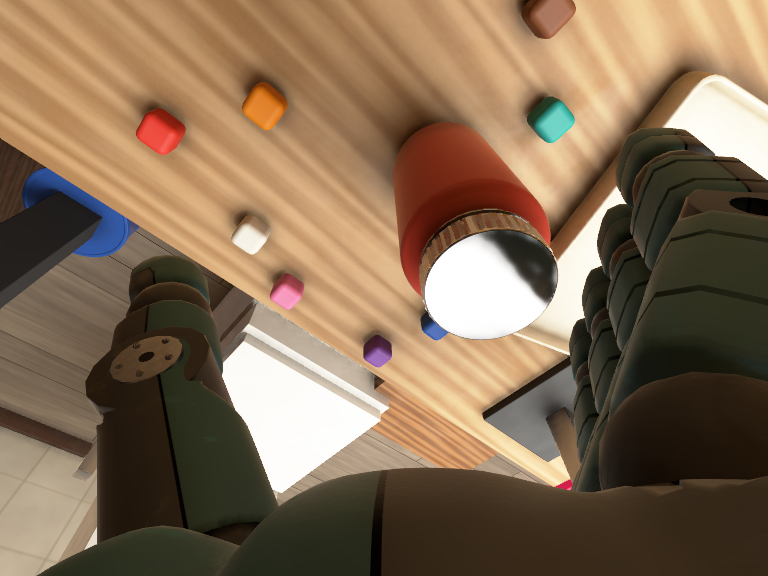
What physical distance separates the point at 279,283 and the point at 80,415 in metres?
1.860

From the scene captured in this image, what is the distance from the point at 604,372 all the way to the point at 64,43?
0.402 metres

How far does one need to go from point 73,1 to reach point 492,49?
298 mm

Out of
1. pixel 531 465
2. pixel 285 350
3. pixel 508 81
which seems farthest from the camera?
pixel 285 350

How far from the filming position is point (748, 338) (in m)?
0.050

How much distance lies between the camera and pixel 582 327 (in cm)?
18.8

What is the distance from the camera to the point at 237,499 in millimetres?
81

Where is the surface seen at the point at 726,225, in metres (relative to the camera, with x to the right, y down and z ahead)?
(0.063, -0.011, 0.074)

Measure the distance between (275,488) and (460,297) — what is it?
3.730 ft

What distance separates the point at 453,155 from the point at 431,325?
0.669 ft

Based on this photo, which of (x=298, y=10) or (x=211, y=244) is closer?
(x=298, y=10)

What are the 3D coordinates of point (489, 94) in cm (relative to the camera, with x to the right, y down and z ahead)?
(8.3, -15.2, 31.9)

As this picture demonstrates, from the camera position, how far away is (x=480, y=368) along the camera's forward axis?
19.09 inches

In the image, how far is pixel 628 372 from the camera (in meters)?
0.059

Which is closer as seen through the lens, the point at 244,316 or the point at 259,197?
the point at 259,197

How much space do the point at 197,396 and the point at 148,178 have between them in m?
0.320

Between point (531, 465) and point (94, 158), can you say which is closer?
point (94, 158)

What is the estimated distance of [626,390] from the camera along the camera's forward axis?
60 mm

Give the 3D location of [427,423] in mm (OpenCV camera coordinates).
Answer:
(116, 360, 1082)

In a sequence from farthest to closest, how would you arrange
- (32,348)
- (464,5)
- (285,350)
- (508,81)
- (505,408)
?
(32,348) → (285,350) → (505,408) → (508,81) → (464,5)

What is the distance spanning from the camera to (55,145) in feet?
1.104

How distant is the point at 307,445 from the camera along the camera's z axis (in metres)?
1.031

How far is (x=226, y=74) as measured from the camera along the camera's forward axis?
30.9 cm
